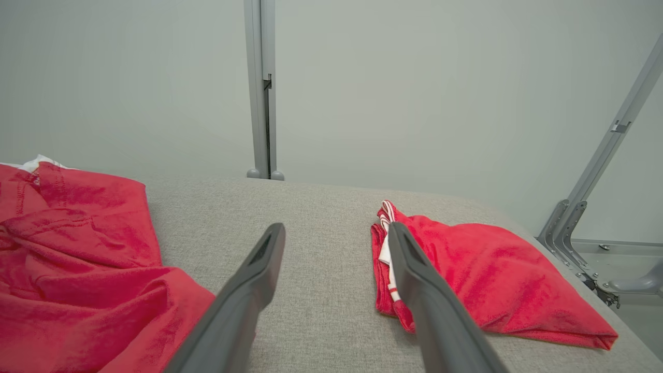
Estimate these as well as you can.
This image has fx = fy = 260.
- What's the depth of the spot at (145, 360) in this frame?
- 12.0 centimetres.
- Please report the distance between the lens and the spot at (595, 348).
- 21.7 centimetres.
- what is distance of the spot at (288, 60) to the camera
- 64.5 centimetres.
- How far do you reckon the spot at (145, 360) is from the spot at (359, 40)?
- 71.8 centimetres.
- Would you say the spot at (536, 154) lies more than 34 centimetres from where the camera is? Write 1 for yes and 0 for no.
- 1
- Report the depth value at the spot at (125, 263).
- 20.6 centimetres.
